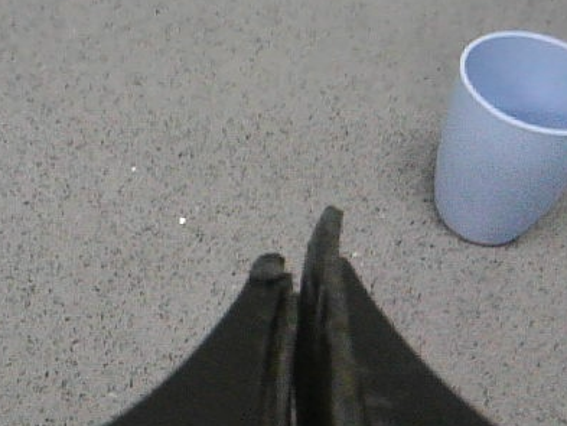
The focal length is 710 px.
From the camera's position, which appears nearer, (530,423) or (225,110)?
(530,423)

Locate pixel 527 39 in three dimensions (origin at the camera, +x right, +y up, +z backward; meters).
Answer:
(0.129, 0.092, -0.365)

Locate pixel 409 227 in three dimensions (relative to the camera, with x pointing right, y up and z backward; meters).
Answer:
(0.073, -0.008, -0.410)

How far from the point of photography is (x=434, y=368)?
0.354 metres

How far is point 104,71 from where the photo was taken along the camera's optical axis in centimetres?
47.6

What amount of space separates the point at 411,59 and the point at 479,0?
0.111 metres

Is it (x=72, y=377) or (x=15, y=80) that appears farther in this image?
(x=15, y=80)

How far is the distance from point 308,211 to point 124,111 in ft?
0.453

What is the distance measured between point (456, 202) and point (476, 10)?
248mm

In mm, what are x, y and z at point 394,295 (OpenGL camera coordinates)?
(59, -43, -379)

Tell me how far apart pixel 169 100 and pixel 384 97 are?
0.480 feet

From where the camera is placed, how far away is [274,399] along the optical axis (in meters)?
0.082

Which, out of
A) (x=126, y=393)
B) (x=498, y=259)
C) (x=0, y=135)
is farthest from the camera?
(x=0, y=135)

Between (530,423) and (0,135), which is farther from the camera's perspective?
(0,135)

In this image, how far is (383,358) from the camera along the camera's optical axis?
0.289 ft

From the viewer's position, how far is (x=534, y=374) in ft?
1.168

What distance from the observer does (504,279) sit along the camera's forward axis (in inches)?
15.43

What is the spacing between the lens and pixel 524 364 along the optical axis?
0.360 meters

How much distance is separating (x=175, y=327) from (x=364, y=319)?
0.886 feet

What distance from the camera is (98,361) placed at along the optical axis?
344mm

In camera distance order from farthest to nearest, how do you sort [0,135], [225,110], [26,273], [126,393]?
1. [225,110]
2. [0,135]
3. [26,273]
4. [126,393]

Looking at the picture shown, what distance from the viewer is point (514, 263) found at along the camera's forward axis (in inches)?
15.74

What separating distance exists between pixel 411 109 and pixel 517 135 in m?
0.161
